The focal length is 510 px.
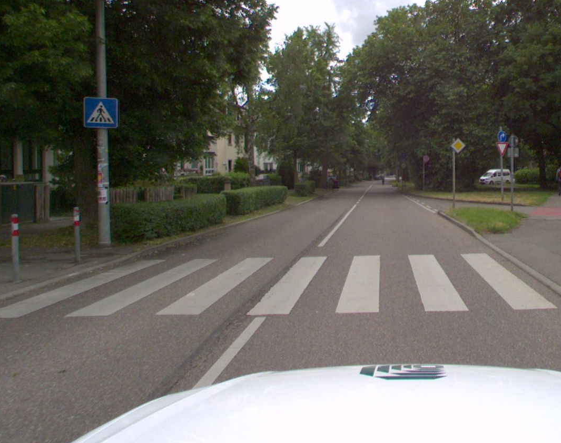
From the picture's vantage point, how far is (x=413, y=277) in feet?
24.8

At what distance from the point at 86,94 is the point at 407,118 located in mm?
40426

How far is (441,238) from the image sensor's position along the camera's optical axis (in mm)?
11630

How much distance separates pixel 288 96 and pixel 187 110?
12.4 metres

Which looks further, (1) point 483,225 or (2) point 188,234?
(2) point 188,234

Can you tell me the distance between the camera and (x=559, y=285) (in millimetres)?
6255

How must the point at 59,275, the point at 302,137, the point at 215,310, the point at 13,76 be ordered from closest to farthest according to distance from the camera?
1. the point at 215,310
2. the point at 59,275
3. the point at 13,76
4. the point at 302,137

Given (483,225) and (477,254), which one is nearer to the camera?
(477,254)

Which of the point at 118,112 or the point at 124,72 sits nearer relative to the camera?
the point at 118,112

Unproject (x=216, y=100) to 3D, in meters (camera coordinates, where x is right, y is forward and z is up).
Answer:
(-1.79, 16.25, 3.69)

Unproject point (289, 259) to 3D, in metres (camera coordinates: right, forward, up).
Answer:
(0.27, 9.59, -0.67)

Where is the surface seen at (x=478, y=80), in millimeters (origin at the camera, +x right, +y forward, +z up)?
(18176, 43437, 12701)

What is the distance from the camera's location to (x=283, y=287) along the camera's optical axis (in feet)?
24.2

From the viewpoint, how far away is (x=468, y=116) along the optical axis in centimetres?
3566

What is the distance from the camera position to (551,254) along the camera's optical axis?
330 inches

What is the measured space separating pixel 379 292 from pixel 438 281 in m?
1.07

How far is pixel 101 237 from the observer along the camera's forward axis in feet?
42.4

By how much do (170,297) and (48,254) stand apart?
15.7 feet

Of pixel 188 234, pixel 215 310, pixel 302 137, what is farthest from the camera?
pixel 302 137

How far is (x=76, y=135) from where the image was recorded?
16.0m

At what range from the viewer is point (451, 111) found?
3689 cm

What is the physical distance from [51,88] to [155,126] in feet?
9.01

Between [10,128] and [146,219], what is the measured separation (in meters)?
5.25
